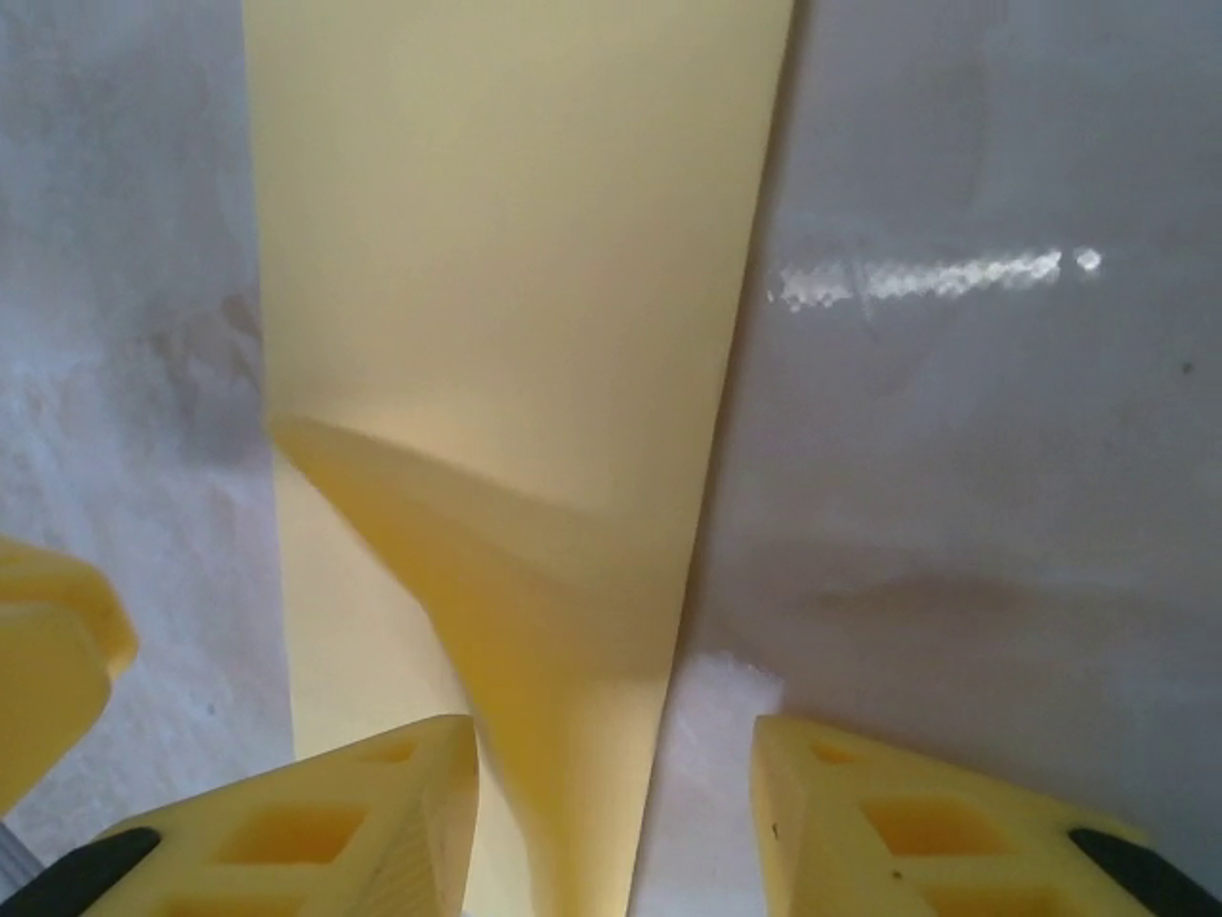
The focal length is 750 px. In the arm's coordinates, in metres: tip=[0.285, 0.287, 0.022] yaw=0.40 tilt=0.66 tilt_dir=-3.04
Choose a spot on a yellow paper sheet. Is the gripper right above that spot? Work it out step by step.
Yellow paper sheet: at (506, 186)
Spot straight below the gripper: (672, 702)
Error right in the image ≈ -0.024 m
Error up in the image ≈ 0.068 m
Image right, in the arm's axes = (cos(yaw), sin(yaw)) = (cos(0.40), sin(0.40)) = (0.921, 0.389)
Image up, in the arm's axes = (-sin(yaw), cos(yaw)) = (-0.389, 0.921)
Move = error right × image right + error up × image up = -0.024 × (0.921, 0.389) + 0.068 × (-0.389, 0.921) = (-0.049, 0.053) m
New position = tip + move = (0.285, 0.287) + (-0.049, 0.053) = (0.236, 0.340) m
Distance to move = √((-0.049)² + 0.053²) = 0.072 m
Lined up (within 0.02 m)? 0.072 ≥ 0.02, so no
